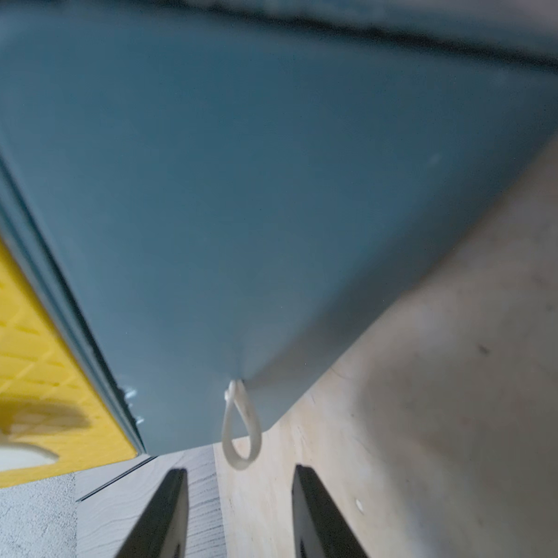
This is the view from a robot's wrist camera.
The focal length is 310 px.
Could you work out the full three-part move from my fingertips to the small white handle at (237, 386)? Answer: Left: 0.2 cm, up: 2.1 cm, forward: 1.1 cm
